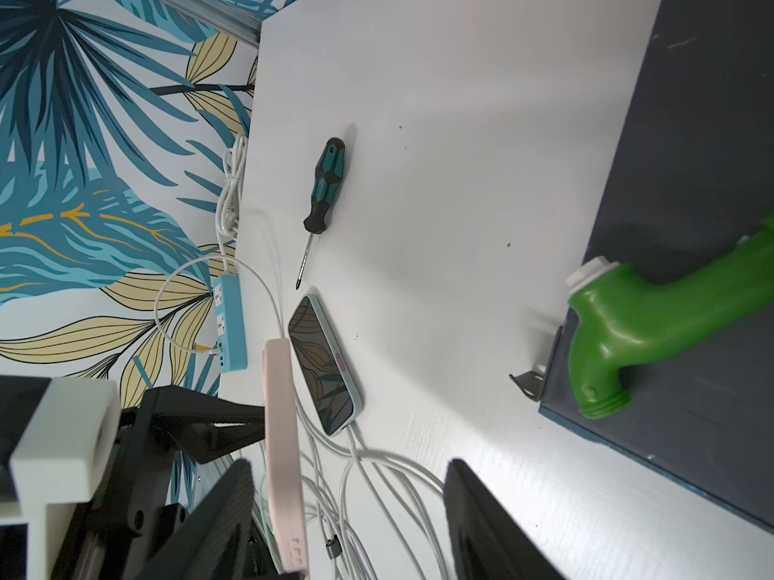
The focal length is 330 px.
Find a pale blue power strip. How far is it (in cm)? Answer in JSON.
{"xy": [232, 324], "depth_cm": 57.4}
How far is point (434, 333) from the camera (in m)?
0.278
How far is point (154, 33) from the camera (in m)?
0.519
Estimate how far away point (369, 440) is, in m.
0.342
